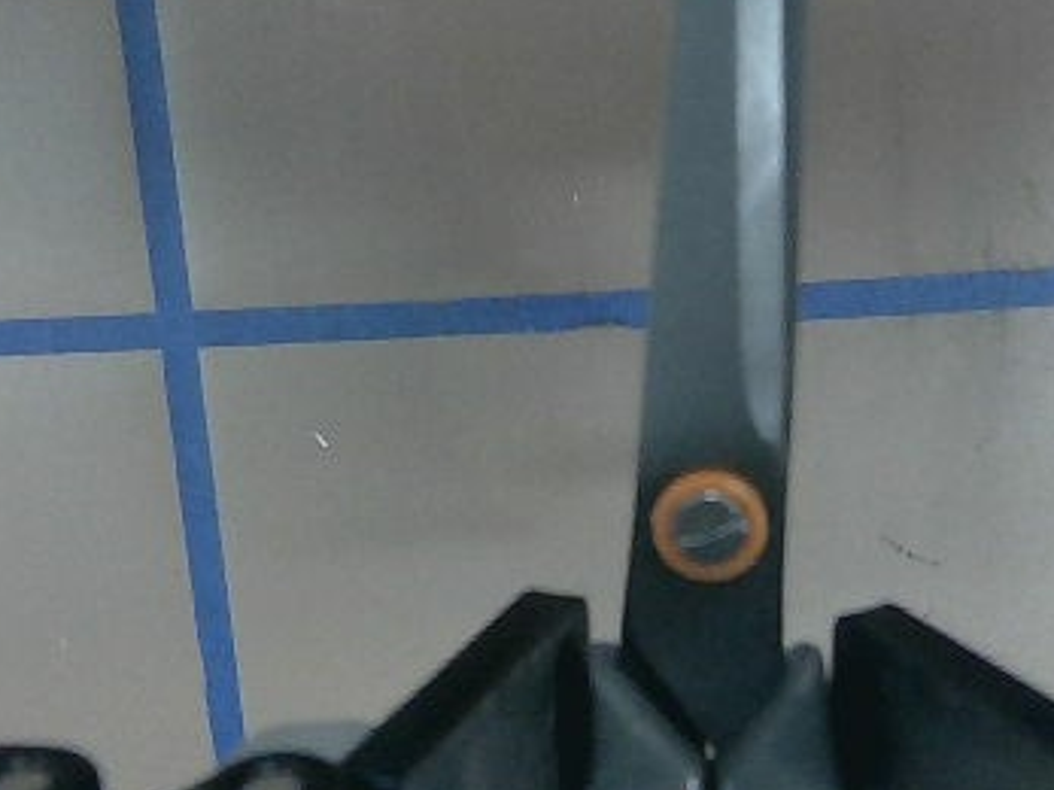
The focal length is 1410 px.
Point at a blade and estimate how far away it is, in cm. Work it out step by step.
Position in the image: (700, 639)
Edges: (667, 152), (795, 156)
Apparent size = √((795 - 667)² + (156 - 152)²) = 128 px
Physical size ≈ 1.3 cm
Depth = focal length · physical size / apparent size = 1410 · 1.3 / 128 = 14.3 cm
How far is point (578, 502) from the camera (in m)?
0.356
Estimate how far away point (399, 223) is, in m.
0.349
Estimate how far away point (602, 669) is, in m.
0.140
